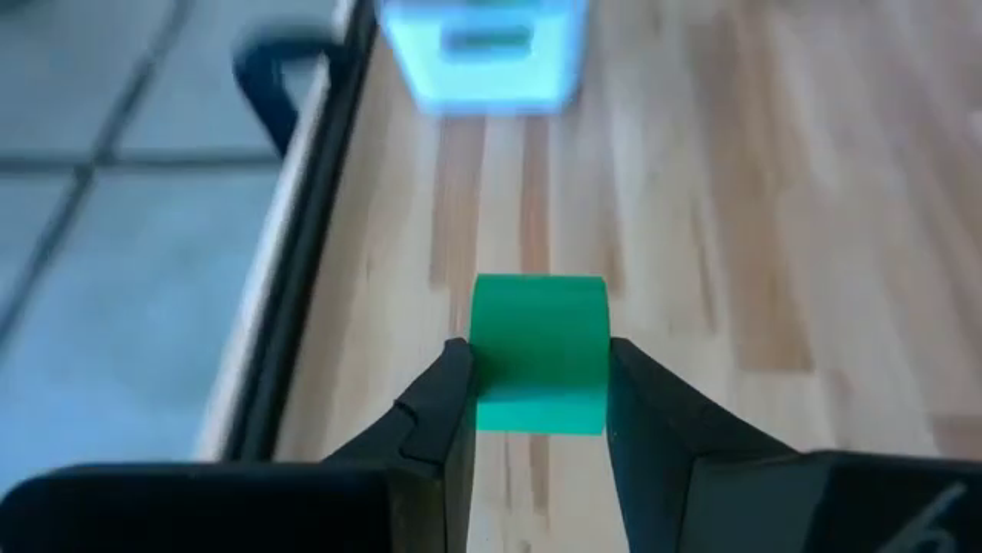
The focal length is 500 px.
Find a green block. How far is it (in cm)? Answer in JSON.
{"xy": [540, 317], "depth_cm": 10.8}
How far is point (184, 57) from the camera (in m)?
1.96
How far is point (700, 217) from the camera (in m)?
0.30
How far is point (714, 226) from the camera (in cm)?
29.6
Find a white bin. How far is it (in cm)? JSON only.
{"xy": [488, 52], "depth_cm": 31.6}
